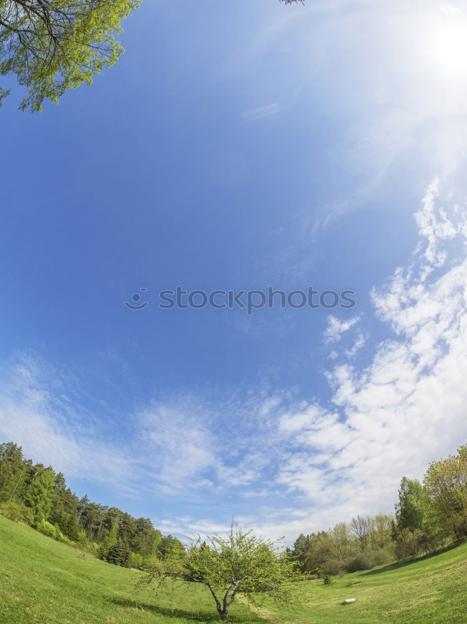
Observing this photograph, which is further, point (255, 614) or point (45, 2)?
point (255, 614)

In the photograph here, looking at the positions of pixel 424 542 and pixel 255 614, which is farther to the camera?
pixel 424 542

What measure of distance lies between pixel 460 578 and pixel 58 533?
7041cm

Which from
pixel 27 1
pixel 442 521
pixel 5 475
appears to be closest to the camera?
pixel 27 1

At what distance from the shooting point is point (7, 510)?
5711 centimetres

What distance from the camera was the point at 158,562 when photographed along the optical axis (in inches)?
996

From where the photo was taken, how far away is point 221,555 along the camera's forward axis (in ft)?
79.6

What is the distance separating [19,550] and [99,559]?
42.2m

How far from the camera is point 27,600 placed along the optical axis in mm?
16293

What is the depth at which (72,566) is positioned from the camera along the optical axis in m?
37.7

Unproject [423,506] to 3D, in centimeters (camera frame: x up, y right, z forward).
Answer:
(-3664, 3623, 5752)

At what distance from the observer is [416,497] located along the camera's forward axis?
2647 inches

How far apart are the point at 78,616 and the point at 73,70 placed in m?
26.4

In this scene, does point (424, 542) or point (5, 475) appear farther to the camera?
point (5, 475)

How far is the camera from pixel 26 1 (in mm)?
9730

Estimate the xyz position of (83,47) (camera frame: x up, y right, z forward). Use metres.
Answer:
(9.93, -5.60, 10.92)

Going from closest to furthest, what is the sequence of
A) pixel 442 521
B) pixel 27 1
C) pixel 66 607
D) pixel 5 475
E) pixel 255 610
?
pixel 27 1
pixel 66 607
pixel 255 610
pixel 442 521
pixel 5 475

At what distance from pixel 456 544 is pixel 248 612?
43561 millimetres

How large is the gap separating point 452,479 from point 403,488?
20.7 metres

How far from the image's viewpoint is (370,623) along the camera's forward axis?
2086 centimetres

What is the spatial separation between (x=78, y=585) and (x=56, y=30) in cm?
3826

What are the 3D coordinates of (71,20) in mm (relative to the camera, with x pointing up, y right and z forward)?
(10572, -5831, 10488)

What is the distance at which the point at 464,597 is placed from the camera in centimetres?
1836
